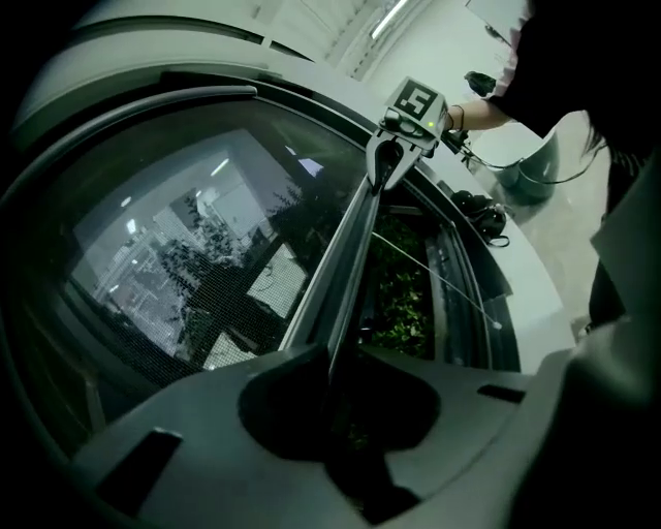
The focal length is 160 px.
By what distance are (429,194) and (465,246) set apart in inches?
11.47

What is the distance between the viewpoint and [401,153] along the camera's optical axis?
231 mm

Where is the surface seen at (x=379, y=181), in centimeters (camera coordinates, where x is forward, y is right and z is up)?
(25.7, 8.3, 15.0)

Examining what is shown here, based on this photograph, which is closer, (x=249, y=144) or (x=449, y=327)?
(x=249, y=144)

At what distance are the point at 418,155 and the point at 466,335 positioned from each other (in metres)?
0.357

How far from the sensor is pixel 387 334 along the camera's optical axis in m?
0.513

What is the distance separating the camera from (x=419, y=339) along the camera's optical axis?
457 millimetres

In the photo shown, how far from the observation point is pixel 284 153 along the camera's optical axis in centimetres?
22.1

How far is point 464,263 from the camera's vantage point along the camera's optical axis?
12.74 inches

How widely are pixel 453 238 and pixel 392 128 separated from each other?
349 mm

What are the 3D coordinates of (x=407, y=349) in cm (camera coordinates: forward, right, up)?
(45.9, 24.9, -28.9)

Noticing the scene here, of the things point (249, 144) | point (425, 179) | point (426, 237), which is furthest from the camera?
point (426, 237)

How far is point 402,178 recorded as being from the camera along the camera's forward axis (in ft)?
0.796

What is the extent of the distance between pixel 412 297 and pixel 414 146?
50.4 cm

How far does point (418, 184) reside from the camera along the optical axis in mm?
427

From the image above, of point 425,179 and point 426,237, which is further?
point 426,237

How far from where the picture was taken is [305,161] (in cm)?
23.0
